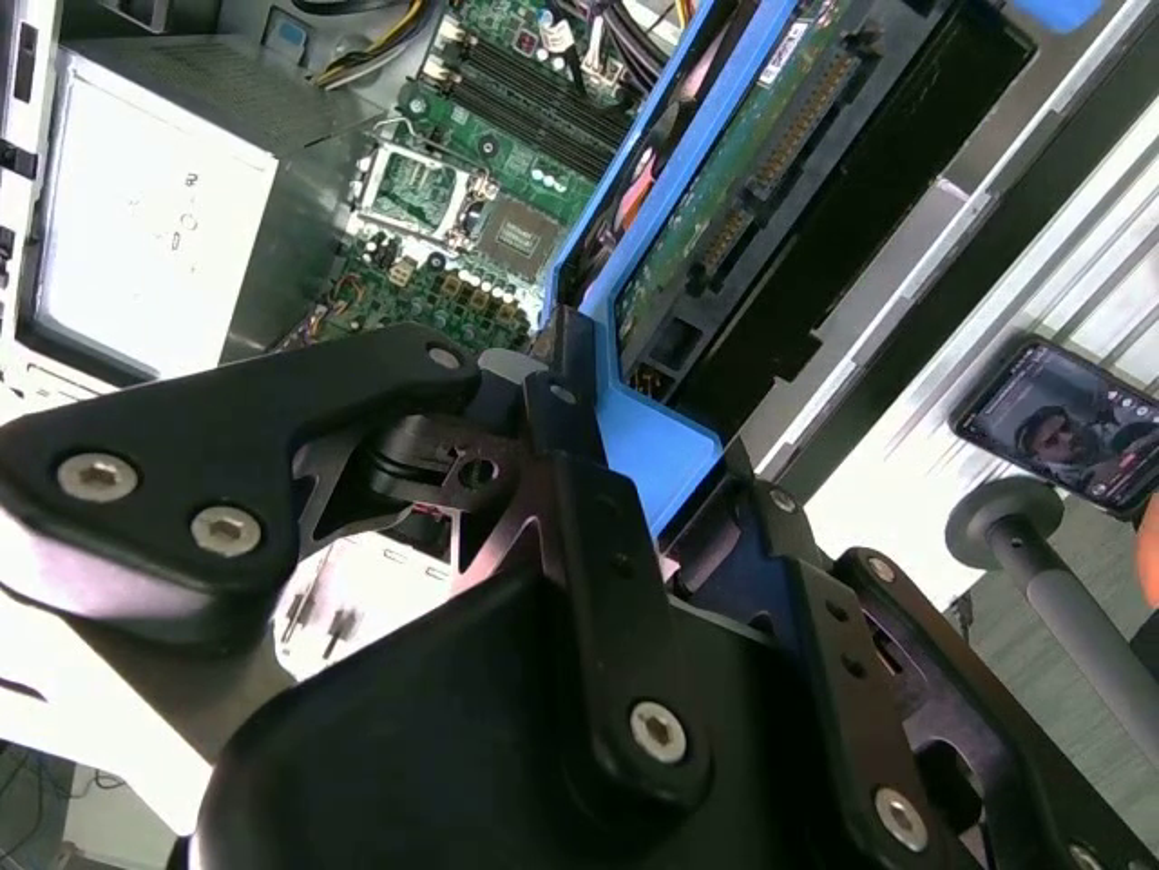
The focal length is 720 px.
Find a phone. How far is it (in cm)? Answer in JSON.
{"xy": [1071, 425], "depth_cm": 47.4}
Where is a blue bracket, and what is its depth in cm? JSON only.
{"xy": [640, 425], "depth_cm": 13.1}
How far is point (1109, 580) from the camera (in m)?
1.585
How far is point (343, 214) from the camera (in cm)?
40.8
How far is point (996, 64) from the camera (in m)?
0.106
